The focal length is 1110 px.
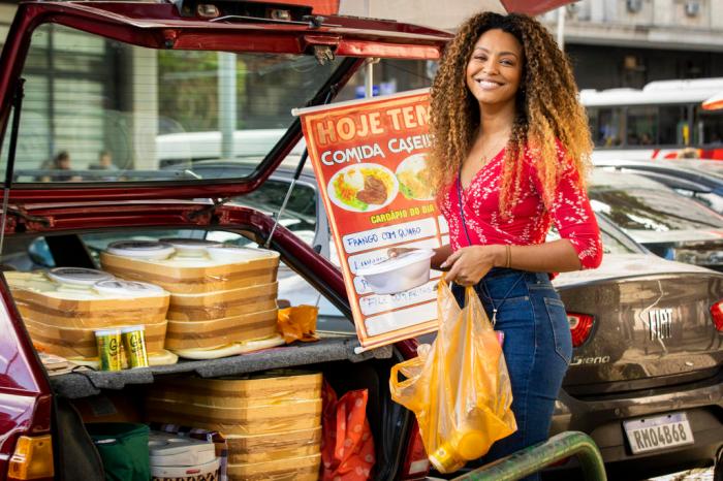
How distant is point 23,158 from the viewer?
418 cm

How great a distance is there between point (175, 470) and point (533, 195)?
56.9 inches

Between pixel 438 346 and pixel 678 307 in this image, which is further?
pixel 678 307

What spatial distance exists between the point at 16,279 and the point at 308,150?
1101 millimetres

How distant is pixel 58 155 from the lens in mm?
5883

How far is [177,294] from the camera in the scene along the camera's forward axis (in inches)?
147

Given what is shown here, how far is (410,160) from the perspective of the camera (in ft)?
13.5

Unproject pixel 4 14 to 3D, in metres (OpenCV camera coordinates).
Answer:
(-2.18, -1.38, 6.77)

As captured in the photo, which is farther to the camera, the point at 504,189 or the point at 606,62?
the point at 606,62

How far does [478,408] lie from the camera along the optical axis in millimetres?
2943

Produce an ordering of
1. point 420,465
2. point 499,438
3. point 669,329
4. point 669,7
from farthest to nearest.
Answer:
1. point 669,7
2. point 669,329
3. point 420,465
4. point 499,438

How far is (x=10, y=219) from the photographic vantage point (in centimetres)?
353

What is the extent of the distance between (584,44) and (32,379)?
117 ft

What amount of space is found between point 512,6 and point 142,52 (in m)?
2.39

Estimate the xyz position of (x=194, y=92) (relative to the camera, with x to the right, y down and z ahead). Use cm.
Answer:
(-124, -110, 820)

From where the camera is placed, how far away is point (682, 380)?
5.21 meters

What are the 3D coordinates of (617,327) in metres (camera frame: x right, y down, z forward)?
(1.17, 0.40, 5.04)

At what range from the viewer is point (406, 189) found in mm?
4129

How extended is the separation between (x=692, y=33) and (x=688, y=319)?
34.3 metres

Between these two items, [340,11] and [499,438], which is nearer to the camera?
[499,438]

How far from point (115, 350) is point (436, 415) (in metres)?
1.02

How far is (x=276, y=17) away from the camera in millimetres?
3275

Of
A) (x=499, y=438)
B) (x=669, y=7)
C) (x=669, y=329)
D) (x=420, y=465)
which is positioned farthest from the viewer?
(x=669, y=7)
